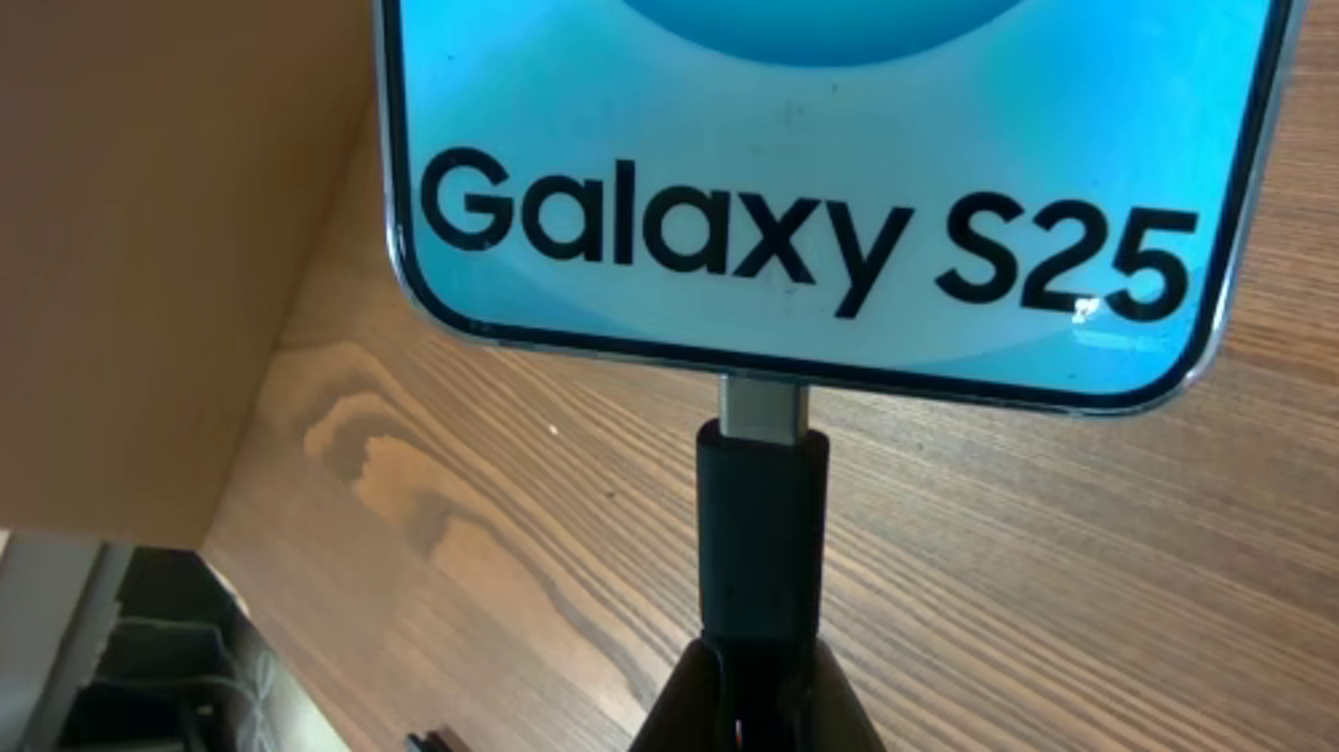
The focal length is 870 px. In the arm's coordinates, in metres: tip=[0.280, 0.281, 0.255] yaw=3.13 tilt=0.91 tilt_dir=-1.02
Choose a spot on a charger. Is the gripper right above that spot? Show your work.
Charger: pixel (761, 510)
Going straight down, the gripper lands at: (1190, 645)
Gap right in the image ≈ 0.009 m (measured parallel to the ground, though from here the point appears left of the landing spot)
Gap up in the image ≈ 0.017 m
Image right, in the arm's axes = (cos(yaw), sin(yaw)) = (cos(3.13), sin(3.13)) = (-1.000, 0.012)
Image up, in the arm's axes = (-sin(yaw), cos(yaw)) = (-0.012, -1.000)
Move = gap right × image right + gap up × image up = 0.009 × (-1.000, 0.012) + 0.017 × (-0.012, -1.000) = (-0.009, -0.017) m
Goal = tip + move = (0.280, 0.281) + (-0.009, -0.017) = (0.271, 0.264) m
Distance to move = √((-0.009)² + (-0.017)²) = 0.019 m
Lined up (within 0.02 m)? 0.019 < 0.02, so yes
